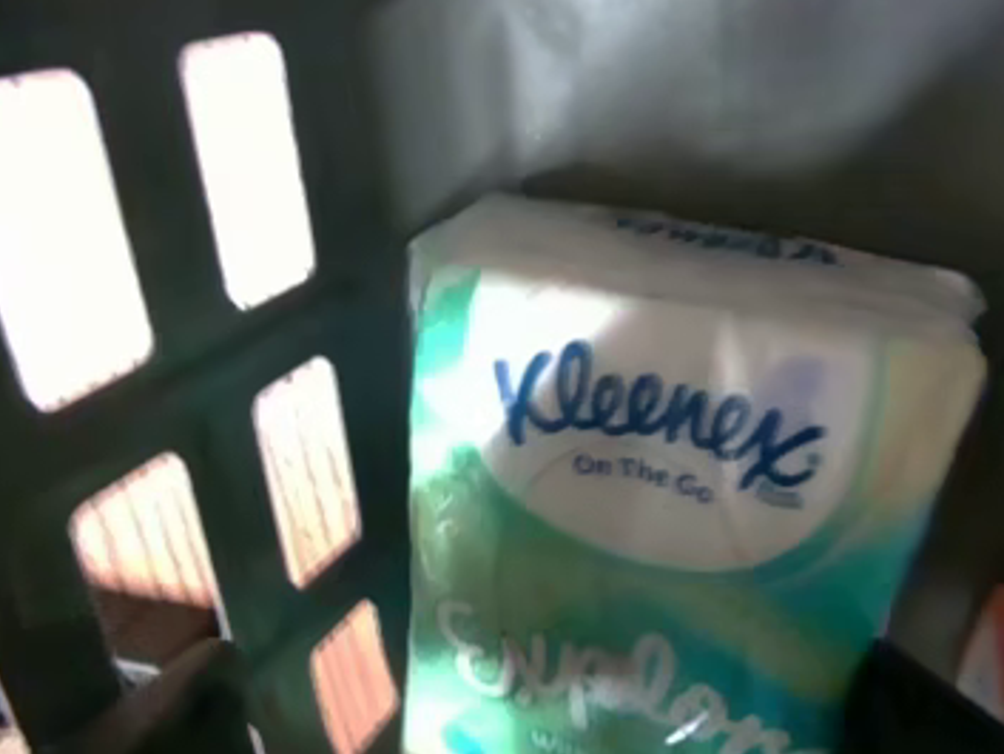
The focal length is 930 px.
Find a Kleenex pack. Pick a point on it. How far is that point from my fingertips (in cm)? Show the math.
Where the fingertips would meet: at (524, 695), depth ≈ 9.5 cm
Kleenex pack: at (701, 385), depth ≈ 8.0 cm
Ahead = object depth − fingertip depth = 8.0 − 9.5 = -1.5 cm
Right of the fingertips ≈ 1.5 cm
Down from the fingertips ≈ -3.2 cm
Distance = √(ahead² + right² + down²) = √((-1.5)² + 1.5² + (-3.2)²) = 3.8 cm
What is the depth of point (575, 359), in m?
0.083
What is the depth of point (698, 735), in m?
0.089
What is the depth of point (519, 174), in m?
0.108
